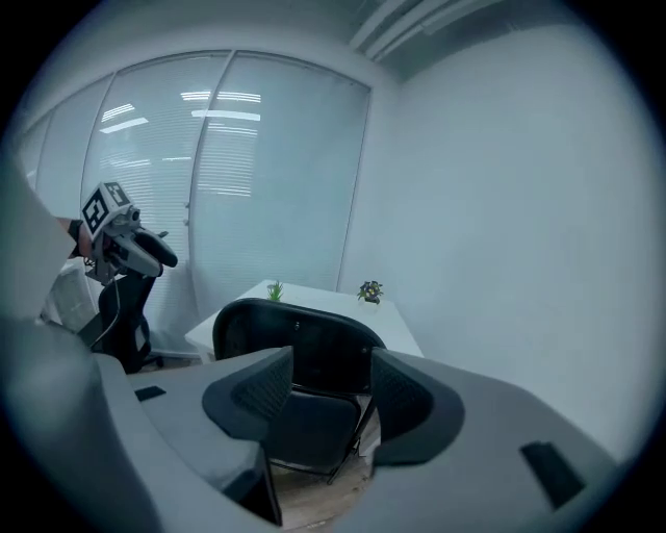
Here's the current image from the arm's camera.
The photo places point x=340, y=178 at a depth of 1046mm.
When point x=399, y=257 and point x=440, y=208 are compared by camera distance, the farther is point x=399, y=257.
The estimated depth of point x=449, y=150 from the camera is 668mm.
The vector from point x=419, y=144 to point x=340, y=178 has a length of 635mm.
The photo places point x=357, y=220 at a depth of 1189mm.
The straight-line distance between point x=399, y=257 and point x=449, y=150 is 777mm.
